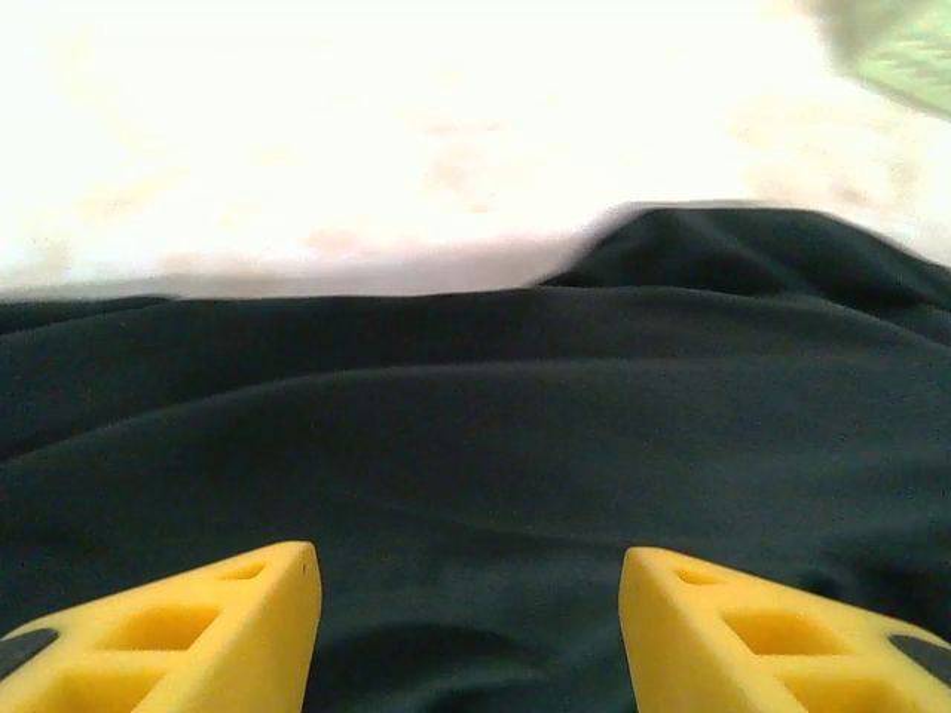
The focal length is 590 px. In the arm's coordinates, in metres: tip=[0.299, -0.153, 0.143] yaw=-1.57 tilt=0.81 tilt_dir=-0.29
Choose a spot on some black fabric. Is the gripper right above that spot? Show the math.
Black fabric: pixel (724, 392)
Going straight down, the gripper lands at: (379, 563)
Gap right in the image: about 0.112 m
Gap up in the image: about 0.057 m
Image right, in the arm's axes = (cos(yaw), sin(yaw)) = (cos(-1.57), sin(-1.57)) = (0.001, -1.000)
Image up, in the arm's axes = (-sin(yaw), cos(yaw)) = (1.000, 0.001)
Move = gap right * image right + gap up * image up = 0.112 * (0.001, -1.000) + 0.057 * (1.000, 0.001) = (0.057, -0.112) m
Goal = tip + move = (0.299, -0.153) + (0.057, -0.112) = (0.356, -0.265) m
Length of the move = sqrt(0.057^2 + (-0.112)^2) = 0.126 m
Lined up (within 0.02 m)? 0.126 >= 0.02, so no
